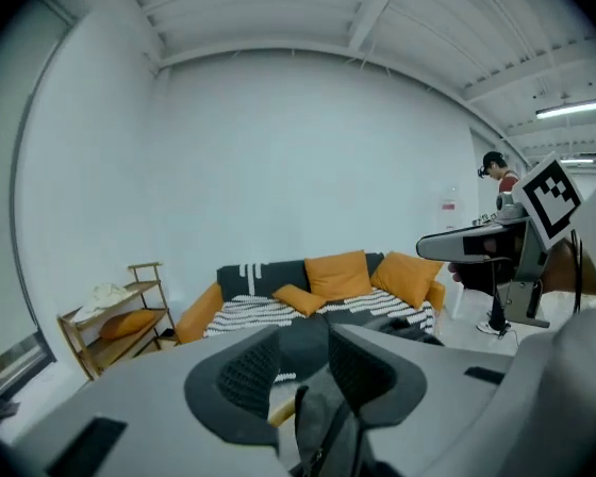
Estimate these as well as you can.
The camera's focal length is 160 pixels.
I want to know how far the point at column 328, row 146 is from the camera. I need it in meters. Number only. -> 1.520
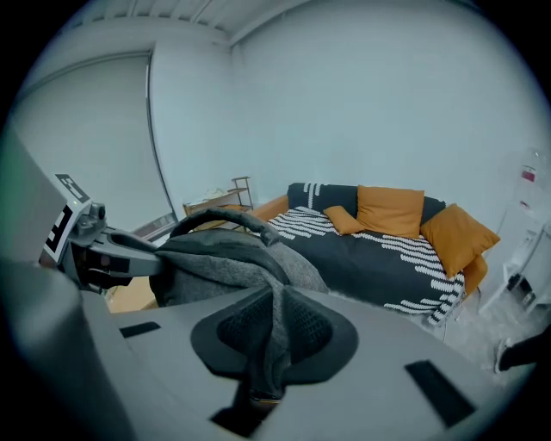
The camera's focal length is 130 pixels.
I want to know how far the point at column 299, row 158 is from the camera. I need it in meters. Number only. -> 1.457
